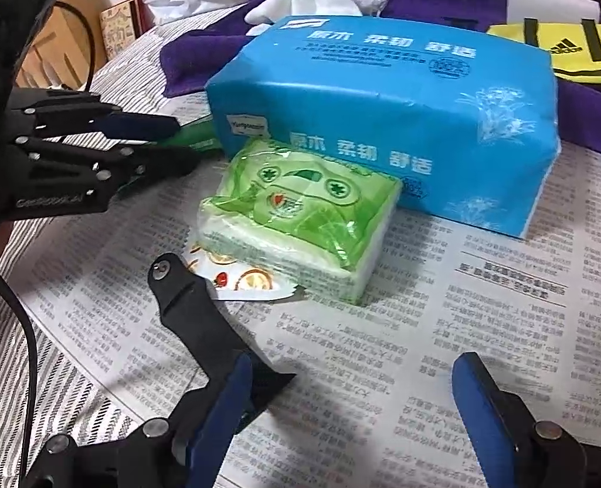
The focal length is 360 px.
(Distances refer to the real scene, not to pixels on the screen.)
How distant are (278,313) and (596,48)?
0.252 m

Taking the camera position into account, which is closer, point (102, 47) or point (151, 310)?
point (151, 310)

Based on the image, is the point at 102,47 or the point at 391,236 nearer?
the point at 391,236

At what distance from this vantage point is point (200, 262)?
0.167 metres

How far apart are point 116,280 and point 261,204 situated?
3.83 inches

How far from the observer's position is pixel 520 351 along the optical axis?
0.112 metres

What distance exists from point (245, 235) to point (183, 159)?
0.308 feet

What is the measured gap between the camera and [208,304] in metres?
0.151

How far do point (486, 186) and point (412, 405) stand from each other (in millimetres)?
89

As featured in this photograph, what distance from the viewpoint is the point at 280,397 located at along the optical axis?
0.408ft

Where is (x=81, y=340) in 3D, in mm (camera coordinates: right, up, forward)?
(-116, -47, 158)

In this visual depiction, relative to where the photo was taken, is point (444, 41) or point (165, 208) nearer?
point (444, 41)

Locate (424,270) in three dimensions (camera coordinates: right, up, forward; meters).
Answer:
(0.051, -0.011, 0.142)

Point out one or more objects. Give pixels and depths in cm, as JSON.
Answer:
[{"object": "tissue pack", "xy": [392, 112], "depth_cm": 12.6}, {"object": "yellow pouch", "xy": [574, 48], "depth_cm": 16.5}]

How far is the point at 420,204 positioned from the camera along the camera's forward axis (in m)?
0.155

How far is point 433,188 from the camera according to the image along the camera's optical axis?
14.4cm

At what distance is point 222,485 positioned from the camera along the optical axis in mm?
110

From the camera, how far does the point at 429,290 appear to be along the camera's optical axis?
0.447ft
